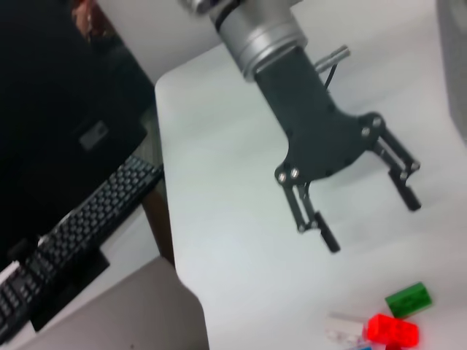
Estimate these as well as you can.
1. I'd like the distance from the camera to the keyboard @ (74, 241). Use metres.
It's about 0.858 m away.
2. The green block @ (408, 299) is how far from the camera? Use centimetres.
It's about 34.7 cm away.
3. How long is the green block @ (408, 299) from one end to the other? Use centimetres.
3.2 cm or so.
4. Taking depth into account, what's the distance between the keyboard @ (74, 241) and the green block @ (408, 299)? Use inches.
Estimated: 26.8 in.
